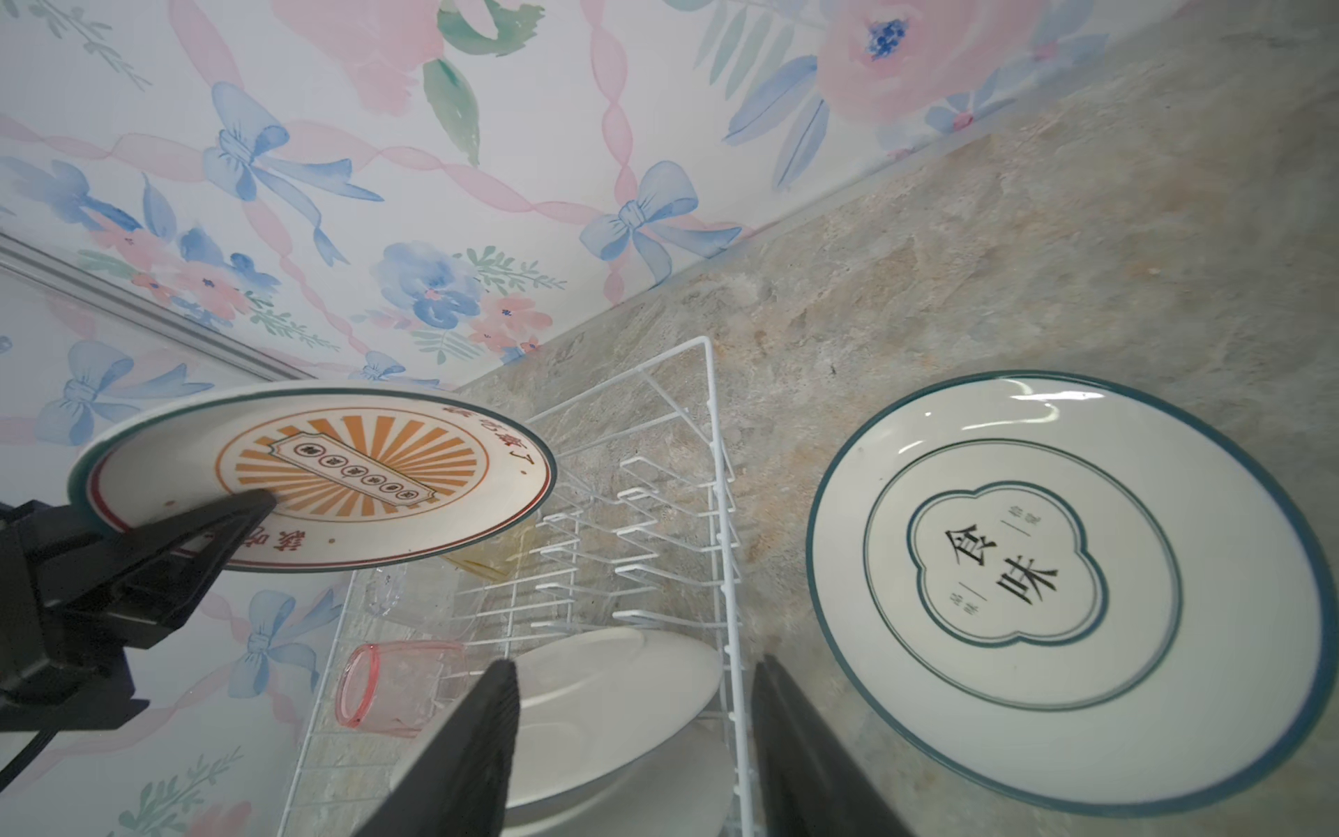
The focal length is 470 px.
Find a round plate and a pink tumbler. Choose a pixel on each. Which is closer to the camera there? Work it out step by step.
Round plate: at (1071, 585), depth ~ 23.5 cm
Pink tumbler: at (392, 675), depth ~ 42.1 cm
Comparison: 23.5 < 42.1
Answer: round plate
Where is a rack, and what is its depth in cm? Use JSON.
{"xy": [625, 547], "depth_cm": 43.2}
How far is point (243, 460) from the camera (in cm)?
22.0
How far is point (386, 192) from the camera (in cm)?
50.9
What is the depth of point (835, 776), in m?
0.063
